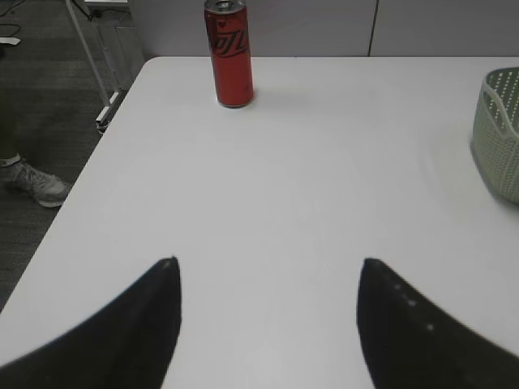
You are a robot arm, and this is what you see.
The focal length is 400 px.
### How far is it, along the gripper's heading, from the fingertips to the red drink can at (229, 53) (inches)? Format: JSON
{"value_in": 17.0}

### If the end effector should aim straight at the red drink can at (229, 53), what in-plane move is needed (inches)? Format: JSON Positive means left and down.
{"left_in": 1.8, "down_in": -2.0}

